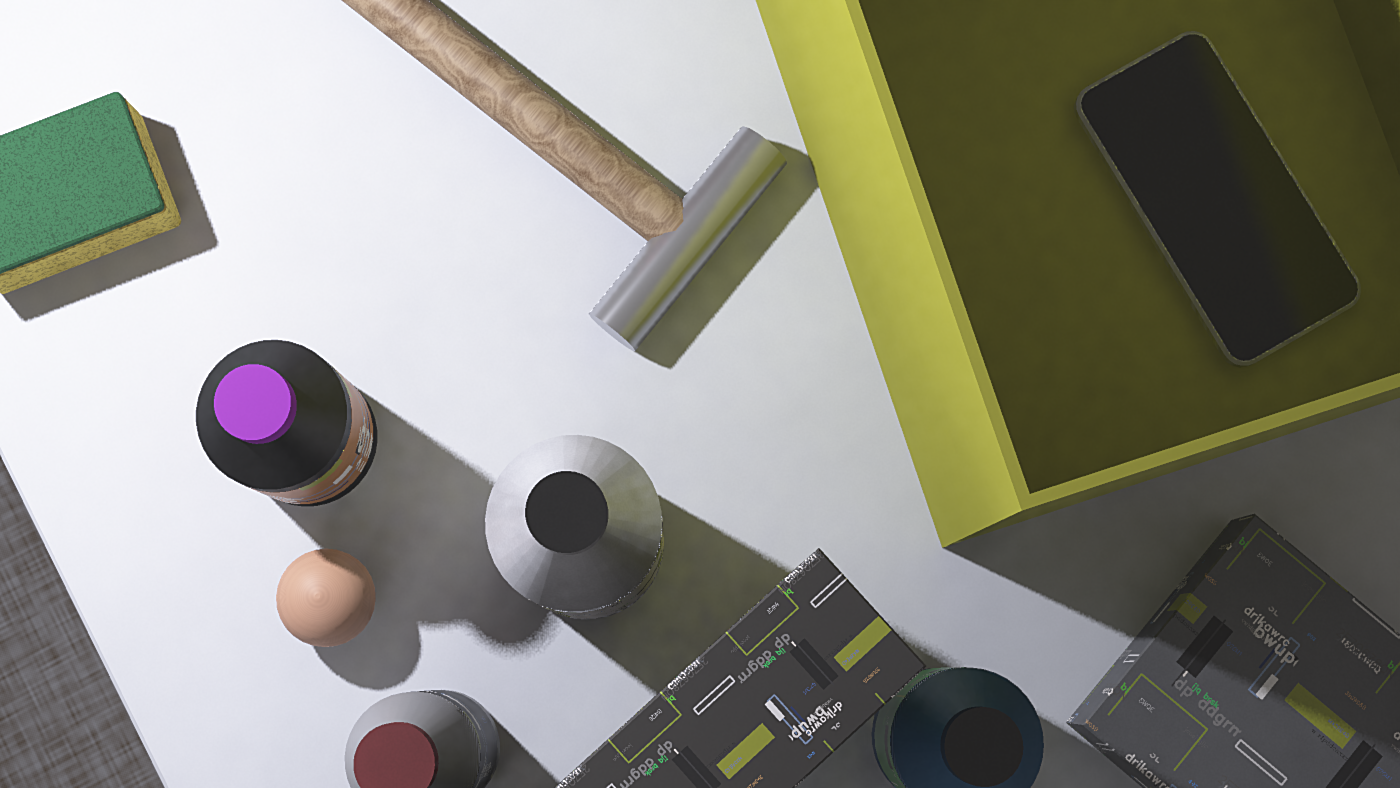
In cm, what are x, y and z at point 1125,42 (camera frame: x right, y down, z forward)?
(19.7, -16.3, 97.2)

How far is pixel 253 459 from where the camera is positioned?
0.842 m

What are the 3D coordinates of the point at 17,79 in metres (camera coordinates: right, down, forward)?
(-0.315, -0.145, 0.967)

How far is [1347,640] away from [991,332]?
8.05 inches

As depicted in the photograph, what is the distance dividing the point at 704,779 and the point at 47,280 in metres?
0.413

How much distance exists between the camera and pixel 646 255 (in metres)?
0.935

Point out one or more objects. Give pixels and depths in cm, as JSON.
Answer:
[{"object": "ball", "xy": [325, 597], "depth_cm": 89.5}, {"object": "phone", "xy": [1217, 199], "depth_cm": 95.4}]

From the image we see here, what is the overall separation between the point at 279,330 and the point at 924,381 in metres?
0.303

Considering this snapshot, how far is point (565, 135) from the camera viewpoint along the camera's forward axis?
94.0 cm

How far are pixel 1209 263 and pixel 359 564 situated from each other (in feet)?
1.324

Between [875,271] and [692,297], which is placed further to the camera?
[692,297]

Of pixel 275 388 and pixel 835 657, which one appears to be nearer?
pixel 835 657

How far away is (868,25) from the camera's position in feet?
3.188

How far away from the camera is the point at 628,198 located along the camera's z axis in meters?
0.938

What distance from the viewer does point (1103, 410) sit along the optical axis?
949mm

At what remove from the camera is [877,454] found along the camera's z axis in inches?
37.34

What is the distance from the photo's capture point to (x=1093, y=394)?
95.0 cm

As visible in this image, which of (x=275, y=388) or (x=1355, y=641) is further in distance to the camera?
(x=1355, y=641)
